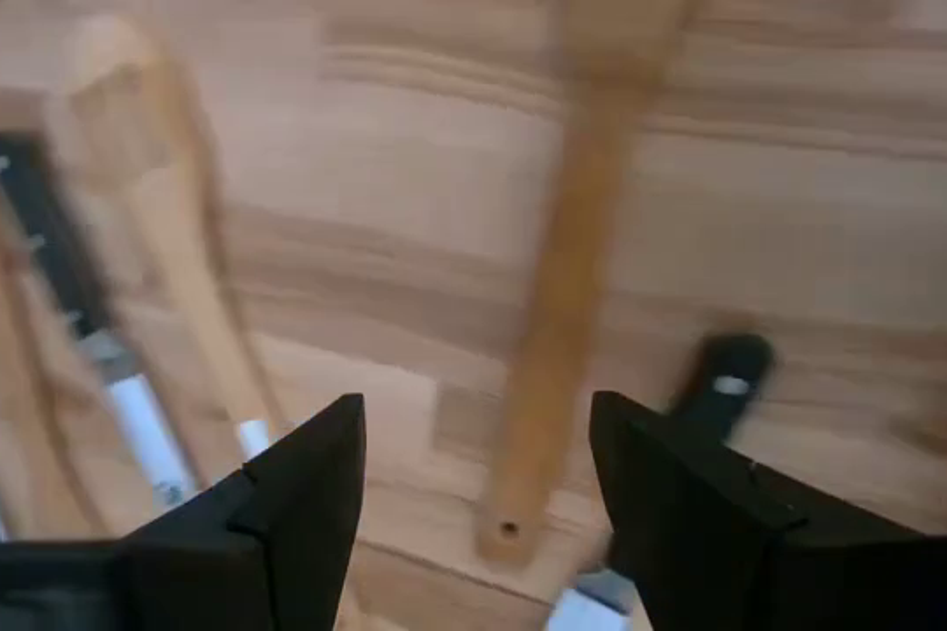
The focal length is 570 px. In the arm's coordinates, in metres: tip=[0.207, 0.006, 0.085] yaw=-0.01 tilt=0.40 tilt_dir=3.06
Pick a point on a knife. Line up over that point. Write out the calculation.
Knife: at (11, 151)
Spot straight below the gripper: (575, 283)
Error right in the image: about -0.248 m
Error up in the image: about 0.041 m
Image right, in the arm's axes = (cos(yaw), sin(yaw)) = (cos(-0.01), sin(-0.01)) = (1.000, -0.010)
Image up, in the arm's axes = (-sin(yaw), cos(yaw)) = (0.010, 1.000)
Move = error right * image right + error up * image up = -0.248 * (1.000, -0.010) + 0.041 * (0.010, 1.000) = (-0.248, 0.043) m
Target = tip + move = (0.207, 0.006) + (-0.248, 0.043) = (-0.041, 0.049) m
Length of the move = sqrt((-0.248)^2 + 0.043^2) = 0.252 m
Lined up to begin with (within 0.02 m)? 0.252 >= 0.02, so no
